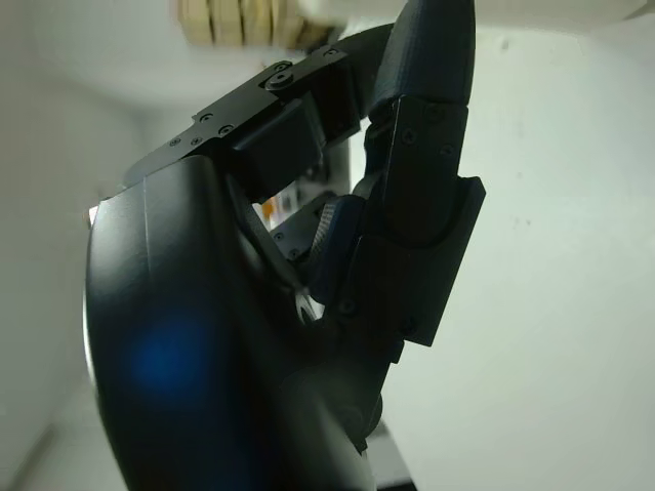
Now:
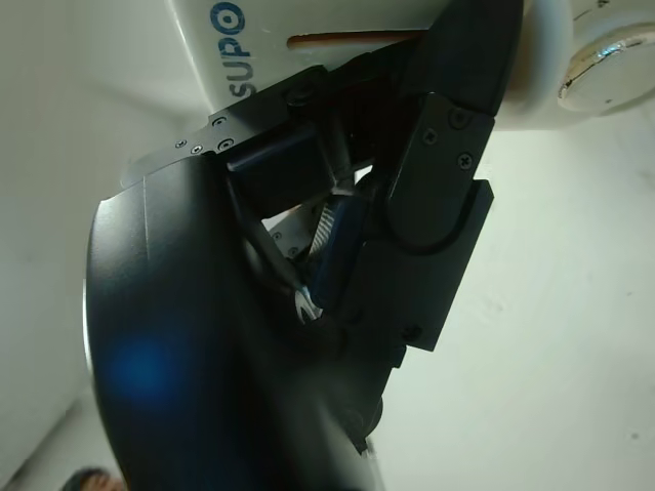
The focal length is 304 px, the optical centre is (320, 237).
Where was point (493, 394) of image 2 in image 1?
[566, 277]
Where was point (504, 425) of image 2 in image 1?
[578, 303]
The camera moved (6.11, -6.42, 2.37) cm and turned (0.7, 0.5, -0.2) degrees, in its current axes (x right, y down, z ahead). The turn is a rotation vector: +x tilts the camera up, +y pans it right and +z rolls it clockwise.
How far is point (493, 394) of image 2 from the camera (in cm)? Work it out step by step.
In image 1: (566, 277)
Lens distortion: small
Corrected for the turn = (566, 277) rotated by (-0.7, -0.5, 0.2) degrees = (562, 281)
Parallax in y = 281 - 394 = -113 px
Pixels from centre = 281 - 237 = 44 px
Depth = (focal length × move down - pixels from centre × move ahead) / parallax = (304 × (-6.42) - 44 × 2.37) / (-113) = (-1951.68 - 104.28) / (-113) = -2055.96 / (-113) = 18.2 cm
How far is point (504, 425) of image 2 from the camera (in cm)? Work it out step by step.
In image 1: (578, 303)
Lens distortion: small
Corrected for the turn = (578, 303) rotated by (-0.7, -0.5, 0.2) degrees = (574, 307)
Parallax in y = 307 - 425 = -118 px
Pixels from centre = 307 - 237 = 70 px
Depth = (focal length × move down - pixels from centre × move ahead) / parallax = (304 × (-6.42) - 70 × 2.37) / (-118) = (-1951.68 - 165.9) / (-118) = -2117.58 / (-118) = 17.9 cm
